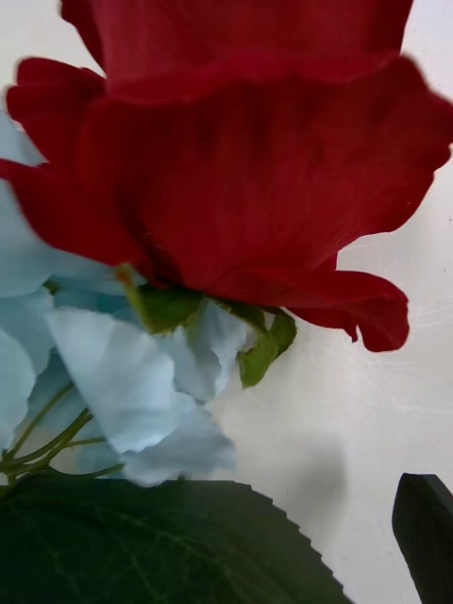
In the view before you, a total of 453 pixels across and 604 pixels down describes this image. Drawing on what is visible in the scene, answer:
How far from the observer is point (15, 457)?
0.392 ft

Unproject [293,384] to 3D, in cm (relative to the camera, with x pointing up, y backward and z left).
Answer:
(-2.7, -12.4, -2.4)

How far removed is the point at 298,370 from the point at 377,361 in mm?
27

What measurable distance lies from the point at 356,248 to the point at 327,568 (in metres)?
0.109

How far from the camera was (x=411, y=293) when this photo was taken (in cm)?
12.5

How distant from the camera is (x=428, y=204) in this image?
123 mm

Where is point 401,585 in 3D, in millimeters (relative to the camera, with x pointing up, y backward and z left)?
(-101, -131, -64)

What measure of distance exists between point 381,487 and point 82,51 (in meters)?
0.174

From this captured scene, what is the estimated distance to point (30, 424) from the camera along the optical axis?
0.387 ft

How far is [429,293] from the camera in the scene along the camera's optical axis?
0.410 ft

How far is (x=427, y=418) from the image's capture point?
0.127 meters

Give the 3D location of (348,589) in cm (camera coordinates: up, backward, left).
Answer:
(-10.1, -12.9, -4.5)

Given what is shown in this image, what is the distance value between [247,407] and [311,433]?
2.4 cm

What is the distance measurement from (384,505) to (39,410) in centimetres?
12.1

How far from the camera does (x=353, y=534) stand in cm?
12.8

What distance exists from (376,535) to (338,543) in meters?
0.014

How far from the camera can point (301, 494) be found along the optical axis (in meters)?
0.126

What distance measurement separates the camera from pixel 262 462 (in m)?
0.125
